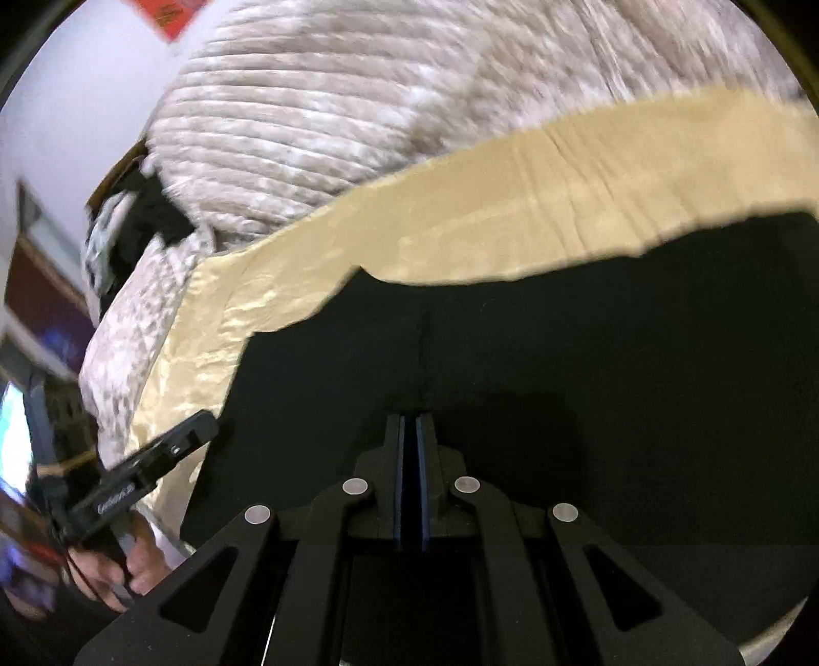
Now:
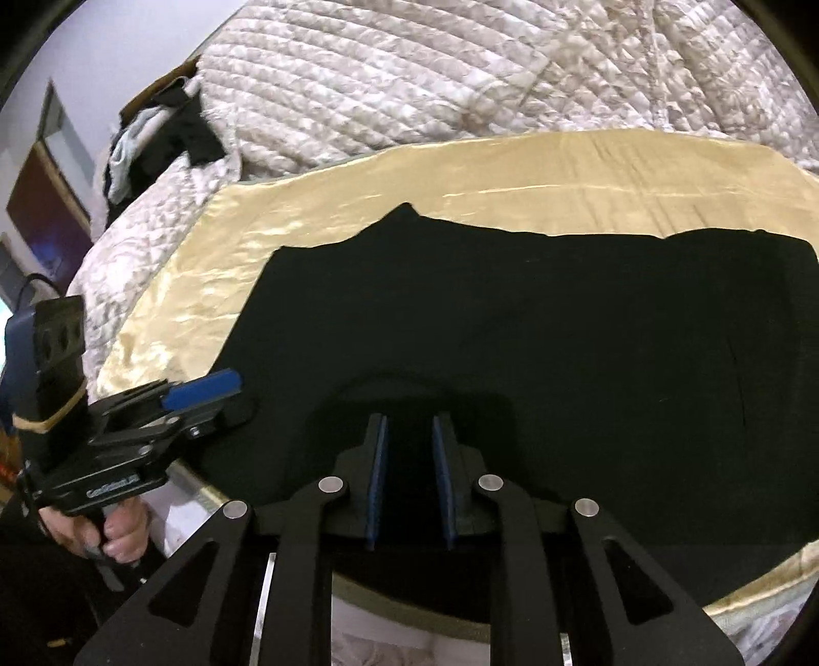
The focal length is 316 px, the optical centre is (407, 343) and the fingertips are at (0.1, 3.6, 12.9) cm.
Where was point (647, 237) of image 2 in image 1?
[619, 258]
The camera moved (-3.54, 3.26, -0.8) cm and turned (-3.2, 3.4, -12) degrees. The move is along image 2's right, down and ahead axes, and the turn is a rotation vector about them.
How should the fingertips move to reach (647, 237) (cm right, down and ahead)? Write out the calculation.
Match in image 1: (619, 258)
Lens distortion: too large to triangulate
Depth by eye ≈ 14.2 cm
Right of the camera ≈ 14.5 cm
Down from the camera ≈ -6.4 cm
Offset = (right, down, depth) - fingertips = (14.5, -6.4, 14.2) - (0.1, 3.6, 12.9) = (14.4, -10.0, 1.3) cm
Between the fingers? no
